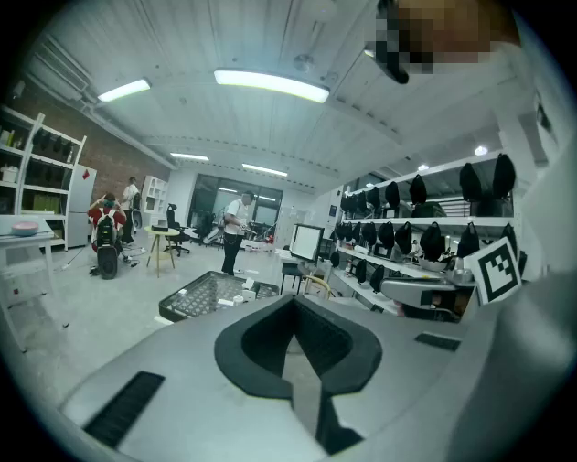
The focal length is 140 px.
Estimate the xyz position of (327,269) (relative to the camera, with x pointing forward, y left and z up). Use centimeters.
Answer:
(200.7, -59.4, -58.5)

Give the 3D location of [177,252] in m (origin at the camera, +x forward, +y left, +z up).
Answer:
(2.858, 2.716, -0.524)

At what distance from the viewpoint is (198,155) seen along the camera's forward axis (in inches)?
116.91

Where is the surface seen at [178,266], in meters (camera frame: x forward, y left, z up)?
(2.188, 2.081, -0.683)

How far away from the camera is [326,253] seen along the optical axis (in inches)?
198.90

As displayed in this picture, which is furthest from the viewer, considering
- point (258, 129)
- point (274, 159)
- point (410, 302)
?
point (274, 159)

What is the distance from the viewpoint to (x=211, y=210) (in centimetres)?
458.8

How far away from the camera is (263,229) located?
191.54 inches

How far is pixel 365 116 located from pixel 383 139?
58.8 cm

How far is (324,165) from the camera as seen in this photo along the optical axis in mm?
3145

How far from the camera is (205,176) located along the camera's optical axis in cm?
445.9

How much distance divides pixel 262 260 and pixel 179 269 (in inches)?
91.87

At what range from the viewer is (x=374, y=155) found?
214.6 cm

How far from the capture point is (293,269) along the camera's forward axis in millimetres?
2460

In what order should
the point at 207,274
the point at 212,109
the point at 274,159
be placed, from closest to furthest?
1. the point at 207,274
2. the point at 212,109
3. the point at 274,159

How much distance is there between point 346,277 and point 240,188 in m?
4.49

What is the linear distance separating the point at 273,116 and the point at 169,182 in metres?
4.75

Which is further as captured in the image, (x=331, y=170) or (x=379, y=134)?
(x=331, y=170)

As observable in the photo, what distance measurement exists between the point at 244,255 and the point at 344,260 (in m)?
3.04

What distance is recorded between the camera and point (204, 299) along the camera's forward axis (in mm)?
696

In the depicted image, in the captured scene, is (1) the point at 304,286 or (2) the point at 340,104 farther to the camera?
(1) the point at 304,286

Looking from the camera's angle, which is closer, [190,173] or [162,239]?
[162,239]

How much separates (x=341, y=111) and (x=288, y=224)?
3660 millimetres
